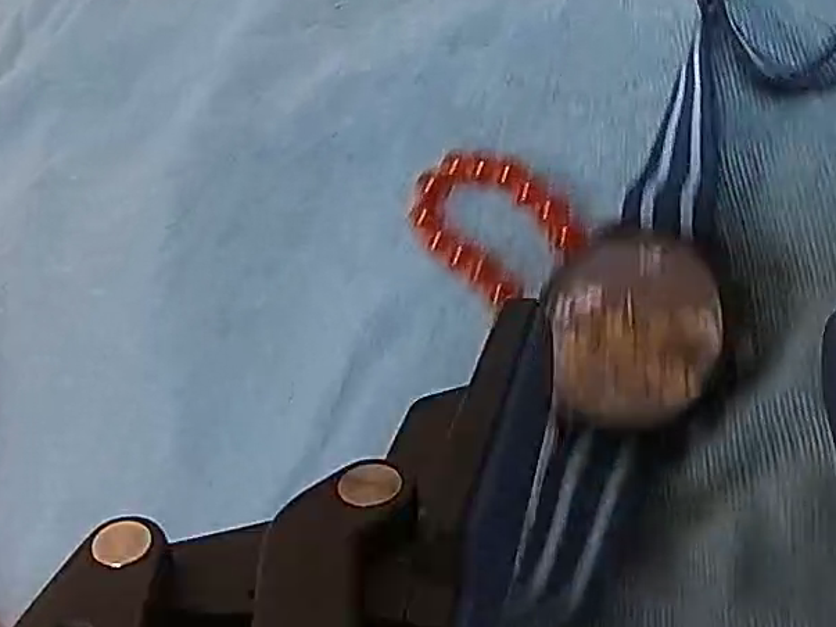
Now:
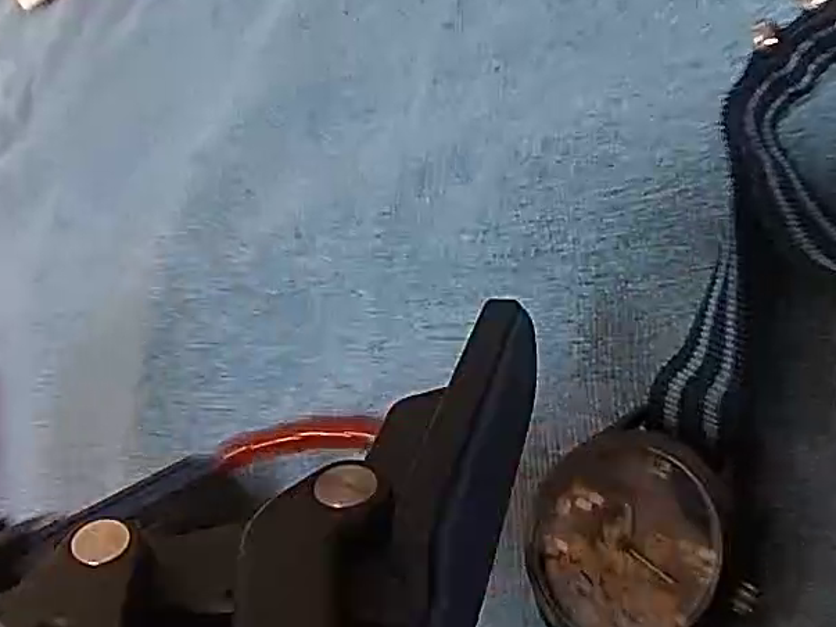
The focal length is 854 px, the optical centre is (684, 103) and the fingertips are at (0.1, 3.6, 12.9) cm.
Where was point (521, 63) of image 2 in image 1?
out of view
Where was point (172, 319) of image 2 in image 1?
[191, 192]
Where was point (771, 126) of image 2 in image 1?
out of view
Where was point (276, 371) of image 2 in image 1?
[302, 222]
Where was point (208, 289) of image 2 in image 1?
[231, 161]
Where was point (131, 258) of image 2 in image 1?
[142, 151]
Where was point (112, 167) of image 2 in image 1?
[118, 79]
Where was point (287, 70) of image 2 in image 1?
out of view
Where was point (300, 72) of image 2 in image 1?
out of view
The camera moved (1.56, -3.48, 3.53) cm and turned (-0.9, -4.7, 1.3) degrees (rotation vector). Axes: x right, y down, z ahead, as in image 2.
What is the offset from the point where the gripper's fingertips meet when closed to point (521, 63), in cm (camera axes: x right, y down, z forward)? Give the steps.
Match in image 1: out of view, so can't triangulate
Estimated depth ≈ 19.9 cm
Right of the camera = (x − centre x) × depth ÷ focal length = (521 − 684) × 19.9 ÷ 854 = -3.8 cm
Down from the camera = (y − centre y) × depth ÷ focal length = (63 − 103) × 19.9 ÷ 854 = -0.9 cm
From the fingertips = (right, down, depth) − fingertips = (-3.8, -0.9, 19.9) − (0.1, 3.6, 12.9) = (-3.9, -4.5, 7.0) cm
Between the fingers? no
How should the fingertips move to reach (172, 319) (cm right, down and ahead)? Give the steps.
Match in image 1: (191, 192)
Lens distortion: too large to triangulate
Estimated depth ≈ 21.2 cm
Right of the camera ≈ -15.0 cm
Down from the camera ≈ 6.3 cm
From the fingertips = (right, down, depth) − fingertips = (-15.0, 6.3, 21.2) − (0.1, 3.6, 12.9) = (-15.1, 2.7, 8.3) cm
Between the fingers? no
